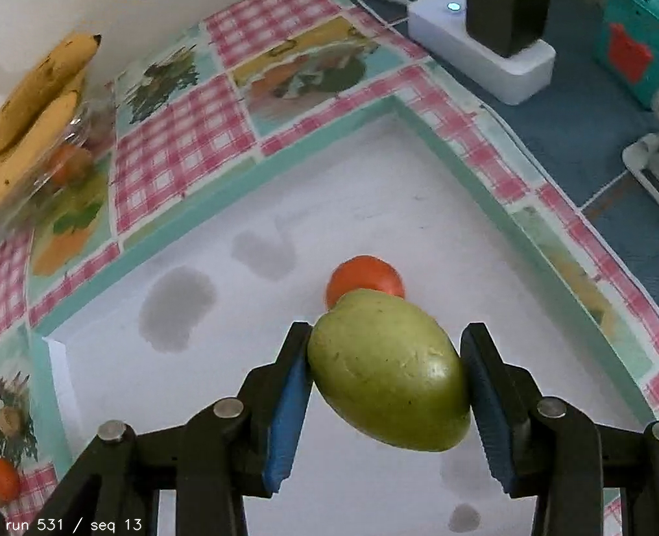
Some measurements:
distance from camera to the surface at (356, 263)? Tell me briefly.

Close to 176 mm.

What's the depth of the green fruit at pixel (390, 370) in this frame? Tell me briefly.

About 95 mm from the camera.

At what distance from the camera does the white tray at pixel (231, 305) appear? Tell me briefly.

Roughly 219 mm.

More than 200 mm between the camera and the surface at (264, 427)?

No

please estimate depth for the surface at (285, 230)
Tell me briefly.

Approximately 227 mm.

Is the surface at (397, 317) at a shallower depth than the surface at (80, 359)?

Yes

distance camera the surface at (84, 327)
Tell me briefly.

Around 241 mm.

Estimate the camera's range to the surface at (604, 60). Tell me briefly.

The surface at (604, 60) sits about 212 mm away.

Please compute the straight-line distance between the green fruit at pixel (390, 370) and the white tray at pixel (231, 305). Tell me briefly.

Roughly 142 mm.

